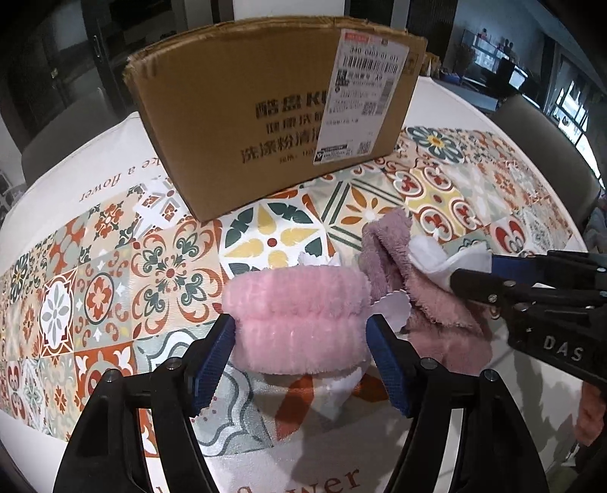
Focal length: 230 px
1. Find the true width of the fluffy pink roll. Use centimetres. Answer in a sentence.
The true width of the fluffy pink roll is 6.5 centimeters.
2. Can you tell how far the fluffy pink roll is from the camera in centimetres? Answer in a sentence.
From the lens, the fluffy pink roll is about 10.0 centimeters away.
